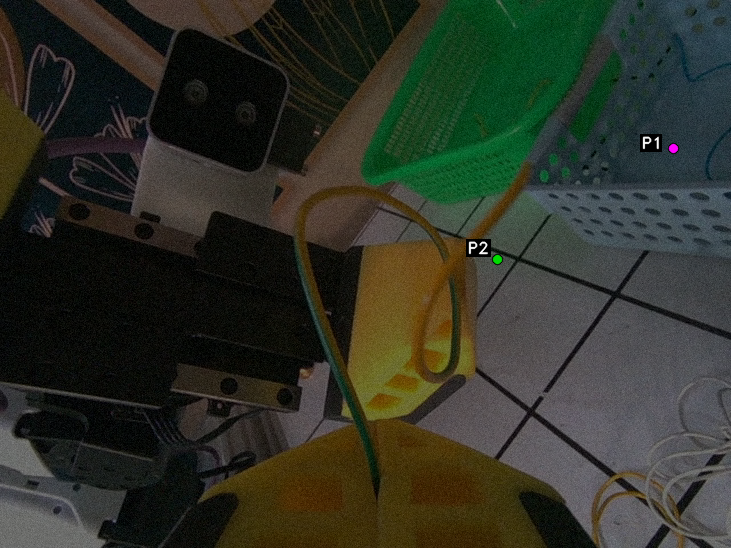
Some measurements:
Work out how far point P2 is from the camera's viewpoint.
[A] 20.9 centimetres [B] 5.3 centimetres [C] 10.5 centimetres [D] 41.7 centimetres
D
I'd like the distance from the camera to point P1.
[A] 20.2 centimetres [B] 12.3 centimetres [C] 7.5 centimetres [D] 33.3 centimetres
D
